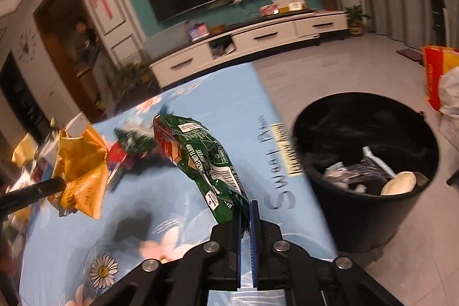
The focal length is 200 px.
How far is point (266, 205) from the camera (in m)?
0.22
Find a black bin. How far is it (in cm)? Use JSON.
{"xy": [331, 132], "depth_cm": 34.2}
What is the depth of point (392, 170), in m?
0.30
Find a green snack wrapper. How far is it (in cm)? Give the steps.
Pixel: (183, 139)
Edges: (187, 175), (223, 146)
Size in the image = sqrt((223 - 187)^2 + (175 - 146)^2) = 46 px
True size: about 3.5 cm
Distance = focal length * true size / size in the image = 200 * 3.5 / 46 = 15.2 cm
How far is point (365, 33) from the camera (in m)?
1.80
